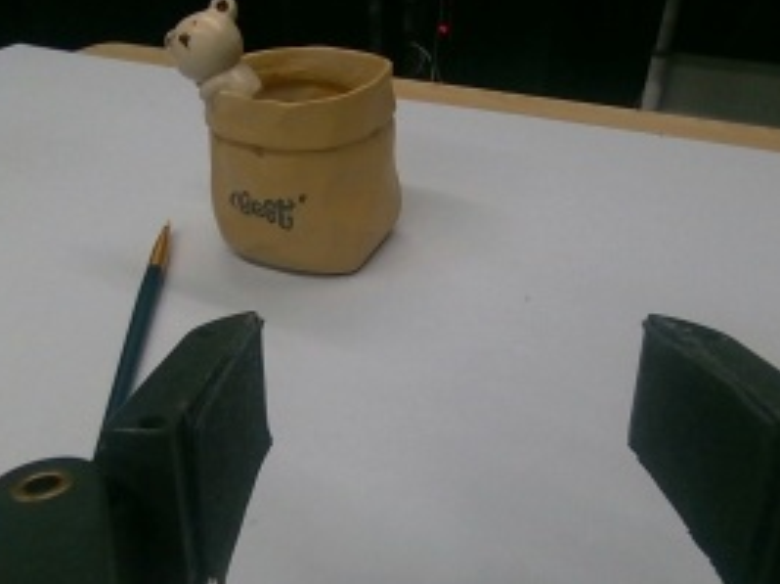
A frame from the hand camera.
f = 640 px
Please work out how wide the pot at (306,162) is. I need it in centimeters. 7.6
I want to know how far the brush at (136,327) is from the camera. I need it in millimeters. 252
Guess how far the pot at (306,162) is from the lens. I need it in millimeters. 245
